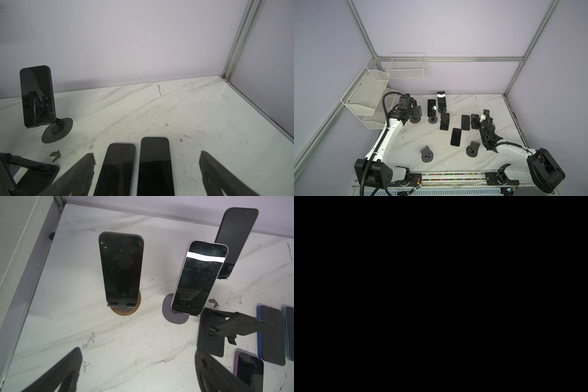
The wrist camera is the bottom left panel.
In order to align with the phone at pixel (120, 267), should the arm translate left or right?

left

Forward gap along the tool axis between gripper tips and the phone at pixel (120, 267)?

0.138 m or so.

